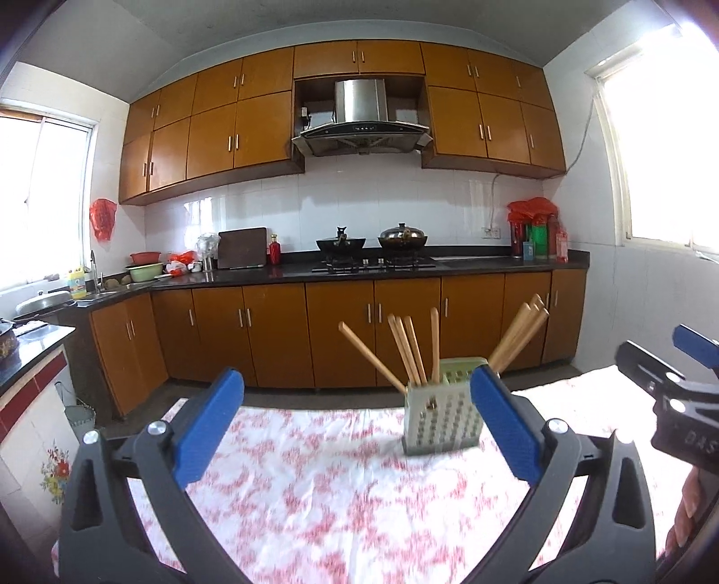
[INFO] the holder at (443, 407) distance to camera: 0.349m
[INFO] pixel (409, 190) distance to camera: 1.924m
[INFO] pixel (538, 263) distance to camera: 1.521m
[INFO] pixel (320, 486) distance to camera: 0.319m
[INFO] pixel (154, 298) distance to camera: 1.516m
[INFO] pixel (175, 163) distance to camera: 1.529m
